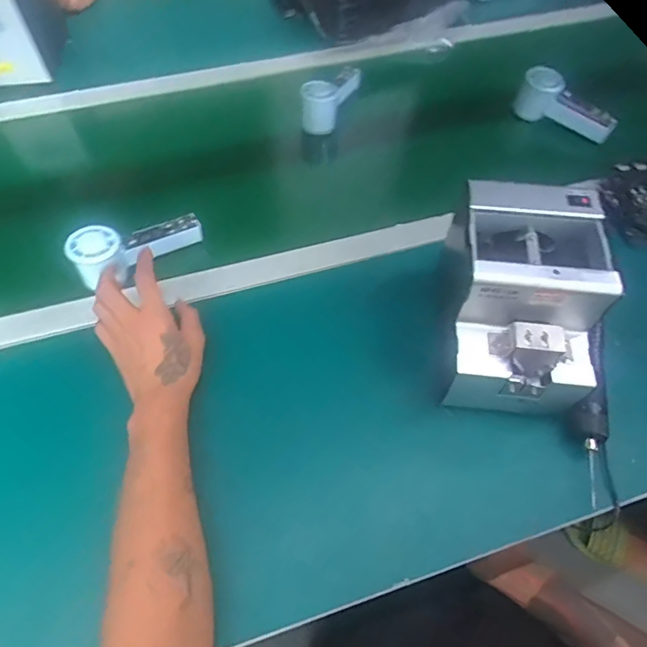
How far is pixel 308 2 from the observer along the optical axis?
880 mm

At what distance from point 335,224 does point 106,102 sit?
0.625 m

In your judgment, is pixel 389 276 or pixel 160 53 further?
pixel 160 53

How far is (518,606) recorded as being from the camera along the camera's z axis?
504mm

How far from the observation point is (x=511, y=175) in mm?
827

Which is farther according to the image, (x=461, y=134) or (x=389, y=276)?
(x=461, y=134)

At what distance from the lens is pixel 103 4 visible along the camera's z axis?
3.290 ft

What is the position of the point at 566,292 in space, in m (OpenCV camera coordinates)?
(0.200, -0.025, 0.393)

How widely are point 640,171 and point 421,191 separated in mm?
511

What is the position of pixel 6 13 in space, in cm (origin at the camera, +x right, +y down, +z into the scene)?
(-46.3, -45.3, 69.7)

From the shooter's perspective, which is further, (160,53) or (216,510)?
(160,53)

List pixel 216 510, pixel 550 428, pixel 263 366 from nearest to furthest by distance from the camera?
pixel 550 428, pixel 216 510, pixel 263 366

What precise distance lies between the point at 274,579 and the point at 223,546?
0.209ft

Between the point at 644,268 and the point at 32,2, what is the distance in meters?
0.954

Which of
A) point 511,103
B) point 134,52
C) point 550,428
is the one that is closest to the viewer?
point 550,428

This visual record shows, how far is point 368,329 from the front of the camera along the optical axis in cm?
58.2

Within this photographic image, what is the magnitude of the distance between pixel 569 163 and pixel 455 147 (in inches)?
8.31

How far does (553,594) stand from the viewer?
0.489 m

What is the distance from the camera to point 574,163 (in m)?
0.722

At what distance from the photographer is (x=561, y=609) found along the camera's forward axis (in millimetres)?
479

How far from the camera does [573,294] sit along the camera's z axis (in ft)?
1.291

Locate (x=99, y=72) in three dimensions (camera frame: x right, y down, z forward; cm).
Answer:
(-51.4, -57.6, 109.5)

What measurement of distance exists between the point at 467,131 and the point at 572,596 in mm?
682
